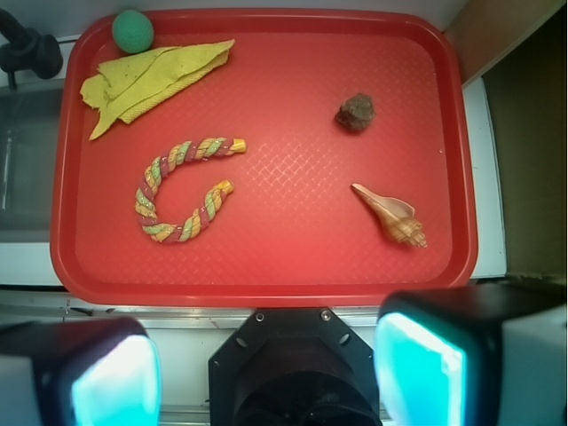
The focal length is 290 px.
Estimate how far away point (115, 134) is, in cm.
29.2
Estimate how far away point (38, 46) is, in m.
0.286
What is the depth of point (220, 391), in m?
0.255
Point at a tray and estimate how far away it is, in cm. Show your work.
Location: (267, 276)
Endpoints: (57, 158), (468, 158)
Apparent span = 468 - 57 = 411 px
Actual span: about 41.0 cm
Depth = focal length * actual span / apparent span = 290 * 41.0 / 411 = 28.9 cm
